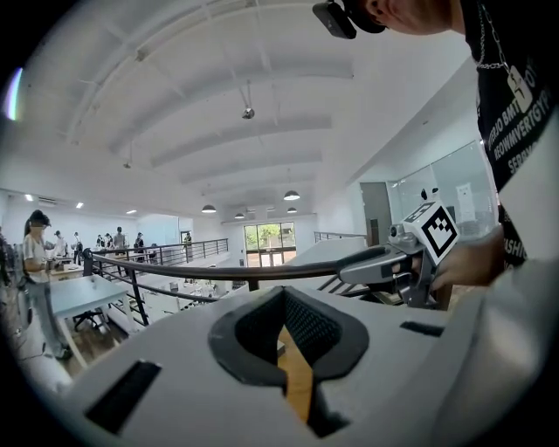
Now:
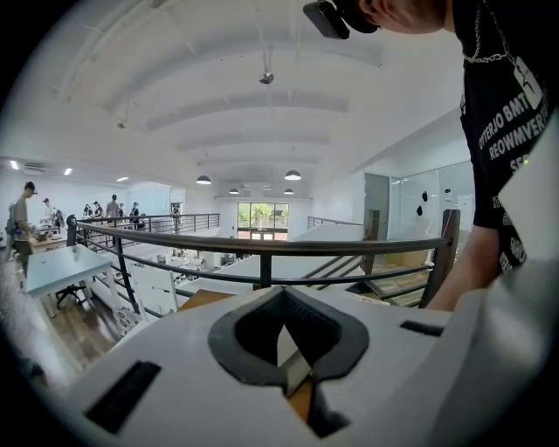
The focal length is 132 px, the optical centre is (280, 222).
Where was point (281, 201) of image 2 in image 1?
[286, 220]
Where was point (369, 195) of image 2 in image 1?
[367, 204]
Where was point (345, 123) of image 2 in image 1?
[332, 138]
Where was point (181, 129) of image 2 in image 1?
[182, 164]
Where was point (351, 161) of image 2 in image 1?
[343, 174]
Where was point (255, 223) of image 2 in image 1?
[264, 244]
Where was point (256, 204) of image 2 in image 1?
[263, 225]
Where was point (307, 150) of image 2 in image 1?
[302, 169]
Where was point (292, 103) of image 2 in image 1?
[279, 129]
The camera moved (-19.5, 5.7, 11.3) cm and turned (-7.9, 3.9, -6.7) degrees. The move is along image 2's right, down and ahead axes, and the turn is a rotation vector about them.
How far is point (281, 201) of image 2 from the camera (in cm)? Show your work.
Same point in image 1: (286, 220)
Lens distortion: small
Corrected for the turn = (286, 220) rotated by (7.9, -3.9, 6.7) degrees = (278, 202)
Disparity in x = 278 − 281 = -3 px, too small to triangulate
Depth ≈ 720.6 cm
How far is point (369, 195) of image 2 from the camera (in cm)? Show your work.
Same point in image 1: (367, 204)
Lens distortion: too large to triangulate
Depth ≈ 328.5 cm
